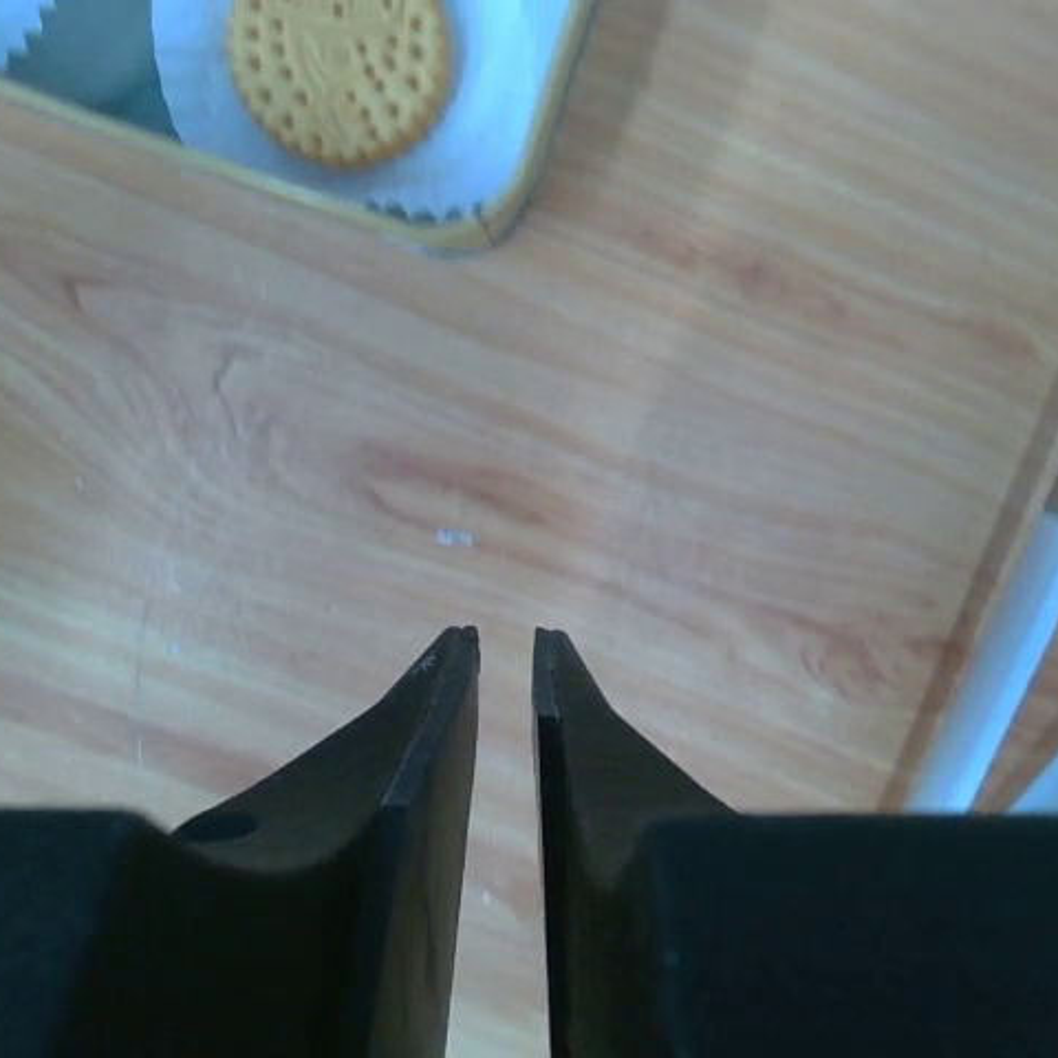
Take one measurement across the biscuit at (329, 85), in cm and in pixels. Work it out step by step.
True size ~ 4.7 cm
Edge pixels: (234, 85), (450, 85)
Size in pixels = 450 - 234 = 216 px
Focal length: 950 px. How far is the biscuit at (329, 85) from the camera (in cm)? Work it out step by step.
Depth = focal length * true size / size in pixels = 950 * 4.7 / 216 = 20.7 cm
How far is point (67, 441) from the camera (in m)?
0.238
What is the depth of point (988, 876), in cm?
3.2
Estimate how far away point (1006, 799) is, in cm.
26.5
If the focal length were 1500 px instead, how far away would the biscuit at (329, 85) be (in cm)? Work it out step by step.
Depth = focal length * true size / size in pixels = 1500 * 4.7 / 216 = 32.6 cm
